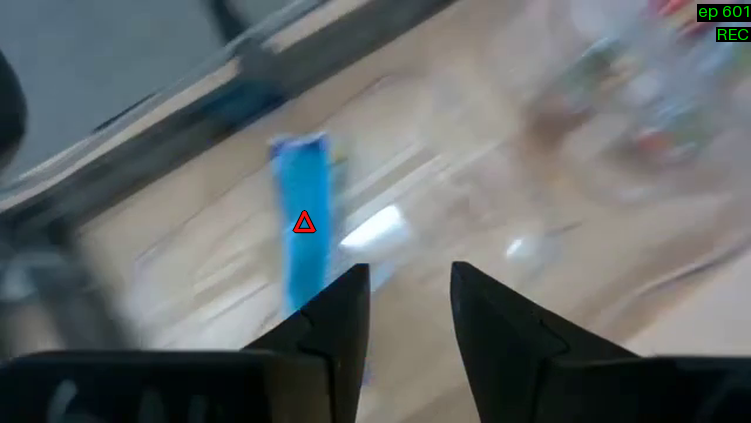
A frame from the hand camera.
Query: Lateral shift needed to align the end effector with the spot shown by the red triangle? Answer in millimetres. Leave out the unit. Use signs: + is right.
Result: -53
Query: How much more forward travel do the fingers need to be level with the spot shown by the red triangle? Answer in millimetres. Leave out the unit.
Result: 107
